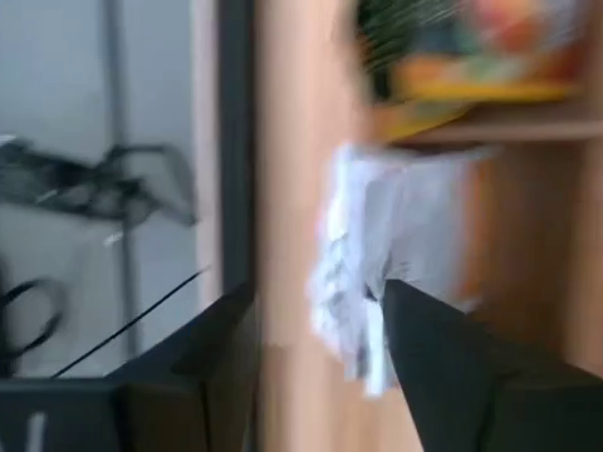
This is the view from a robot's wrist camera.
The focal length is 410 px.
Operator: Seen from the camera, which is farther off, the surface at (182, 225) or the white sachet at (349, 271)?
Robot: The surface at (182, 225).
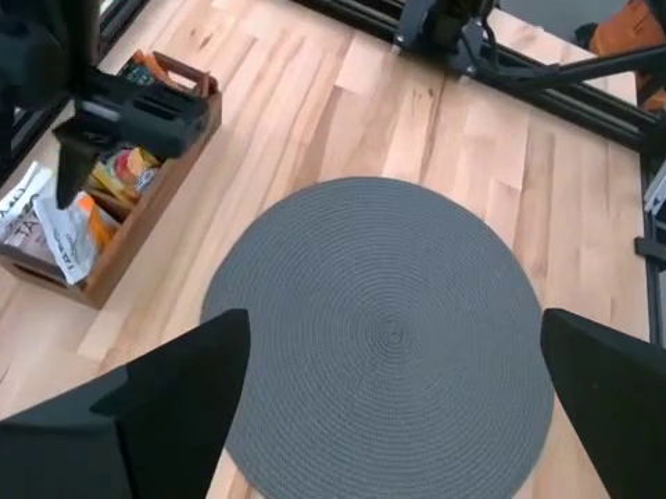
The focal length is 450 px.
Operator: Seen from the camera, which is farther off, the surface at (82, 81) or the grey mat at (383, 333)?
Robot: The grey mat at (383, 333).
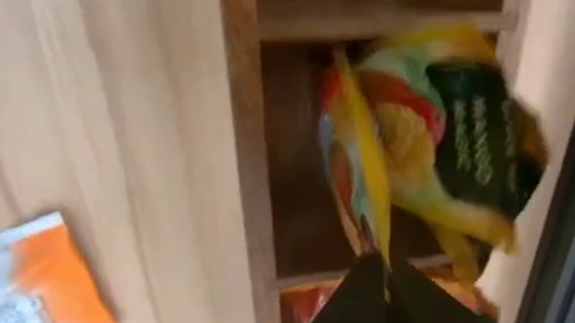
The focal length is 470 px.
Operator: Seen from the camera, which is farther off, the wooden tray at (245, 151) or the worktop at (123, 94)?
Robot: The worktop.
